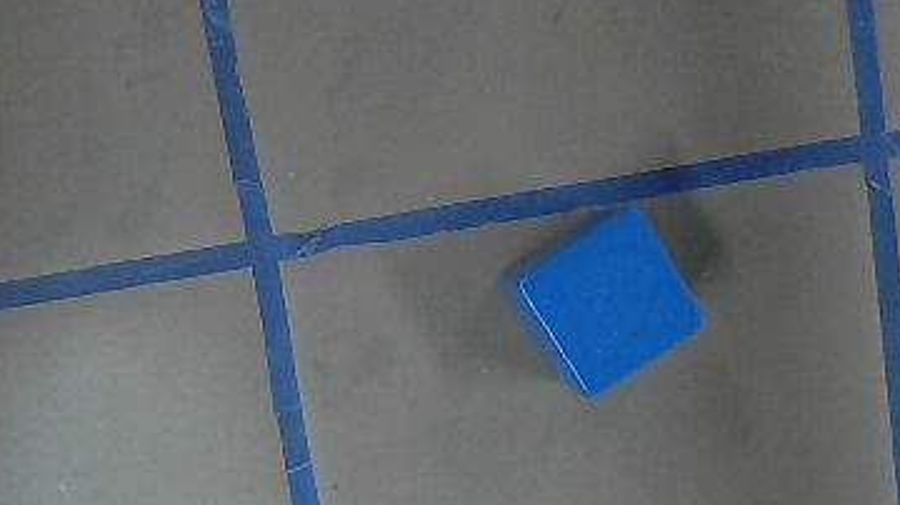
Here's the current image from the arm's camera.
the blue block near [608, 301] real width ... 5.3 cm
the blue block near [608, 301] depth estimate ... 39.8 cm
